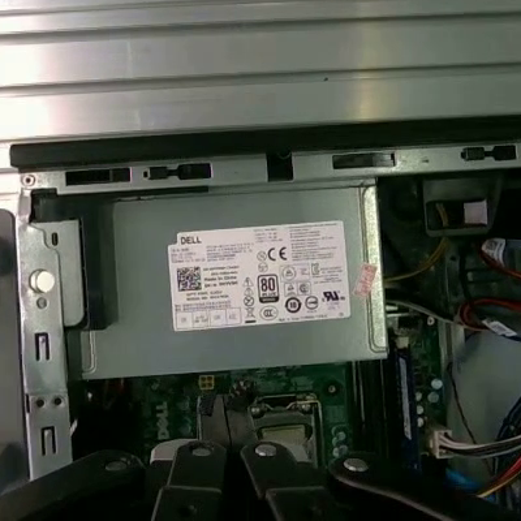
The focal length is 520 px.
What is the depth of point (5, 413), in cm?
36.9
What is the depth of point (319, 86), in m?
0.387
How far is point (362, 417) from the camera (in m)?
0.360
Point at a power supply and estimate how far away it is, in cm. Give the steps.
Position in the image: (232, 274)
Endpoints: (87, 283), (378, 264)
Span in pixels = √((378 − 87)² + (283 − 264)²) = 292 px
Actual span ≈ 12.5 cm
Depth = focal length × actual span ÷ span in pixels = 520 × 12.5 ÷ 292 = 22.3 cm
